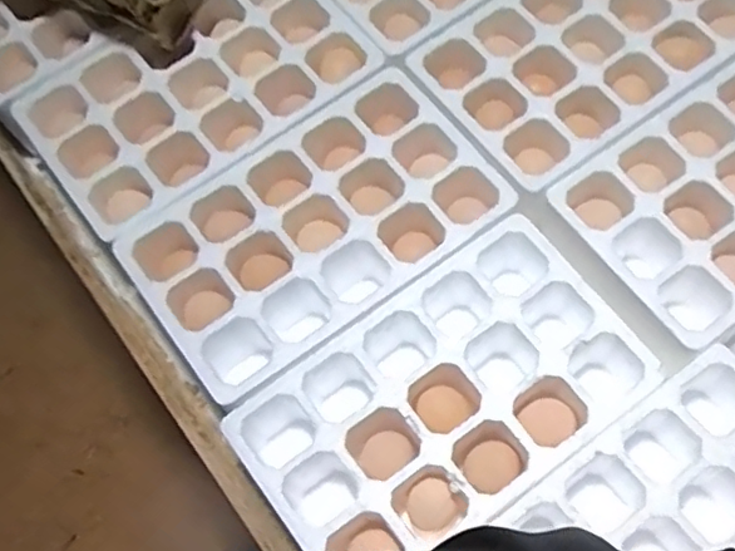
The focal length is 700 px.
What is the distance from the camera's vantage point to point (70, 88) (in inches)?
28.03

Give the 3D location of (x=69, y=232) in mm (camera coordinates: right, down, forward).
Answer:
(-279, -33, 723)

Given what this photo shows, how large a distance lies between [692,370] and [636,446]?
0.079m

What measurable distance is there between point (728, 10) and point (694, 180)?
0.631 feet

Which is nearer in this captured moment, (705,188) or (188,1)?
(705,188)

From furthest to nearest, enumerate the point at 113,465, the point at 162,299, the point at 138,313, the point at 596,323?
1. the point at 113,465
2. the point at 138,313
3. the point at 162,299
4. the point at 596,323

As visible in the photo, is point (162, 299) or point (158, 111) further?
point (158, 111)

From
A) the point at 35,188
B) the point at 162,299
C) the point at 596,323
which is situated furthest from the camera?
the point at 35,188

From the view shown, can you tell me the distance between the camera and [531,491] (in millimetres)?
475

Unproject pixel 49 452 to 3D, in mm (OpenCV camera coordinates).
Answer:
(-642, 371, 1469)

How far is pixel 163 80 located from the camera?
707mm

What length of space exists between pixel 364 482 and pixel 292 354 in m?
0.117

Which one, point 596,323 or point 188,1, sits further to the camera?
point 188,1

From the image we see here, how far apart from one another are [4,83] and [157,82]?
0.466 ft

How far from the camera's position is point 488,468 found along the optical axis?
20.25 inches

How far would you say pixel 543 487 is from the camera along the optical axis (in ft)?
1.561

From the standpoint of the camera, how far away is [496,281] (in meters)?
0.628

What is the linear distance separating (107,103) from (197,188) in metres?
0.128

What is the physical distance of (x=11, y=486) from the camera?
1460mm

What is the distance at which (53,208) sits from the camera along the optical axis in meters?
0.738

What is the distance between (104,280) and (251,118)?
0.199 m

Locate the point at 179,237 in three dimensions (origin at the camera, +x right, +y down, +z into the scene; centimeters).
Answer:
(-15.6, -2.6, 63.3)

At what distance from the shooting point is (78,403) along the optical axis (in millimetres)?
1637
